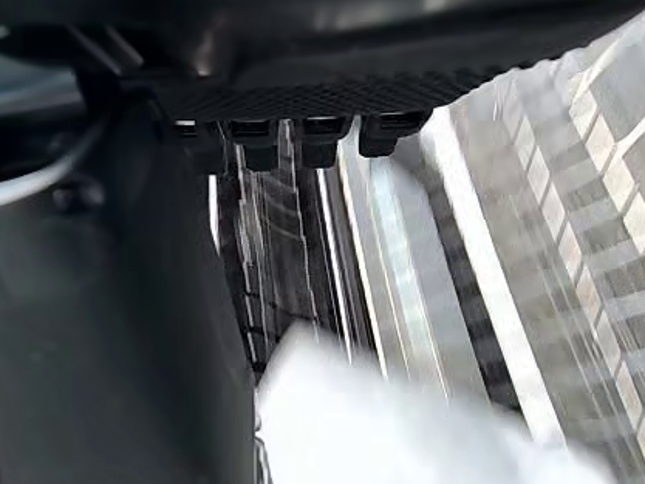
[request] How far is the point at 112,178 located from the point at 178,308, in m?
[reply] 0.018 meters
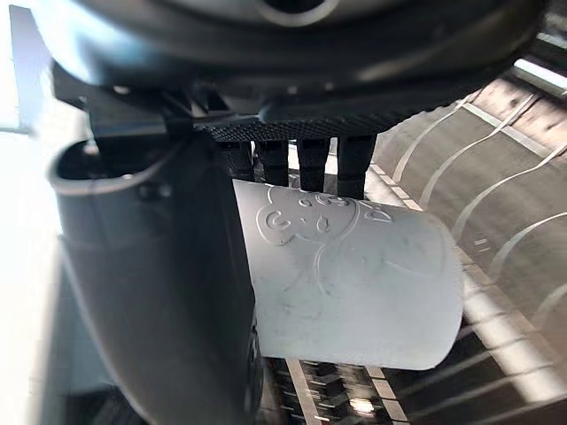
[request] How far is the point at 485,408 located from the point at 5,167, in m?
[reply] 0.451 meters
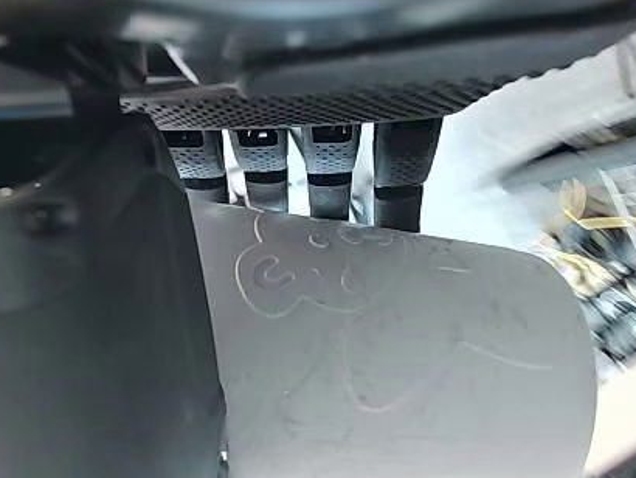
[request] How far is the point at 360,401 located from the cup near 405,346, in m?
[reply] 0.013 meters
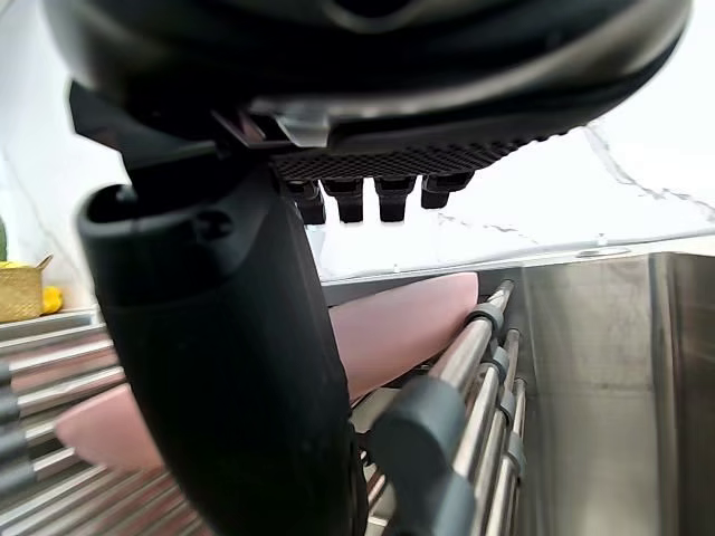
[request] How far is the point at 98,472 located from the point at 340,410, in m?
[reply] 0.157 meters
